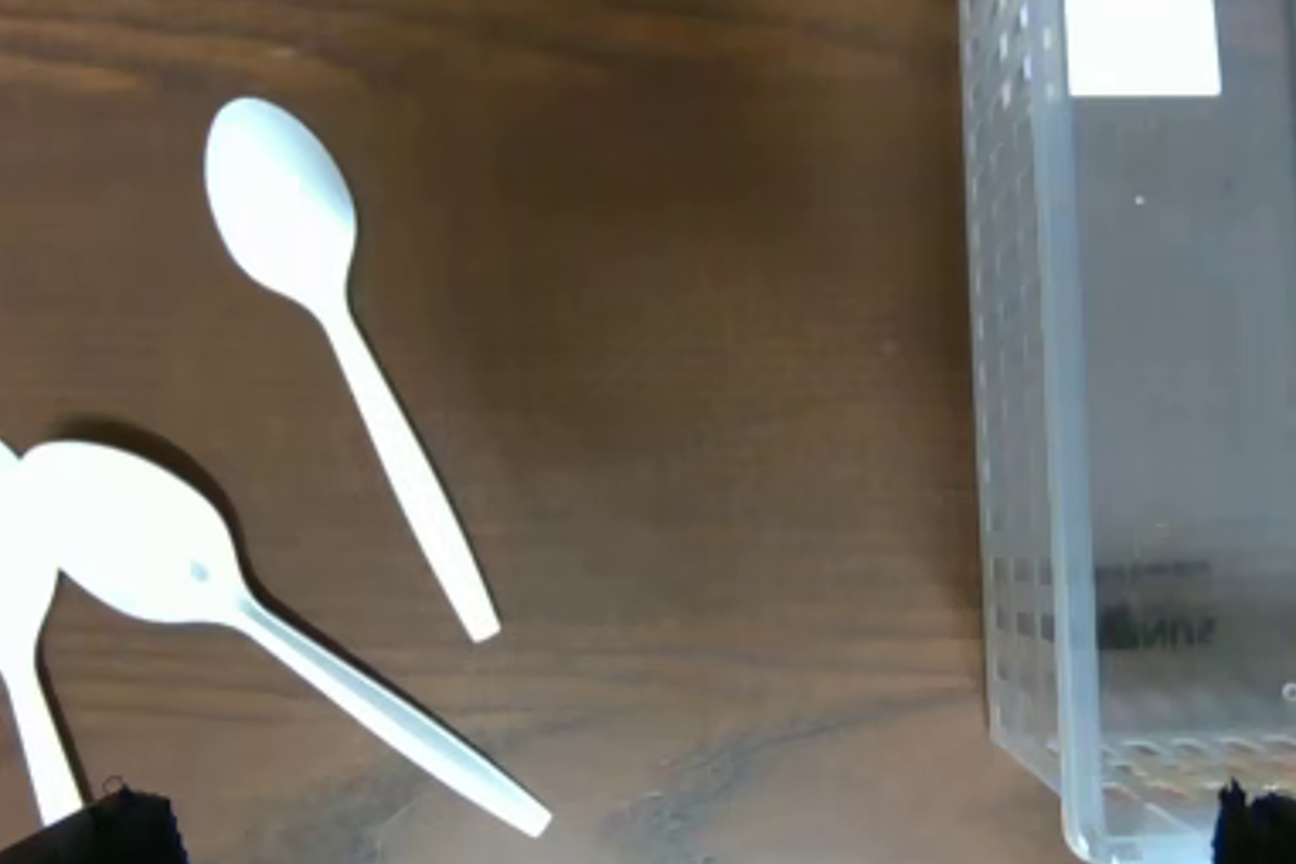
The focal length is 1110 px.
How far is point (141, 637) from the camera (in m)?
0.300
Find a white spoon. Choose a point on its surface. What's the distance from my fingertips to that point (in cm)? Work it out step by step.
Where the fingertips would meet: at (677, 854), depth ≈ 9.5 cm
White spoon: at (141, 535), depth ≈ 29.8 cm
Forward = object depth - fingertip depth = 29.8 - 9.5 = 20.3 cm
Right of the fingertips ≈ -14.7 cm
Down from the fingertips ≈ -1.4 cm
Total distance = √(forward² + right² + down²) = √(20.3² + (-14.7)² + (-1.4)²) = 25.1 cm
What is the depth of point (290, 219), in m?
0.310
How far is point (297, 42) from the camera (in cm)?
31.6
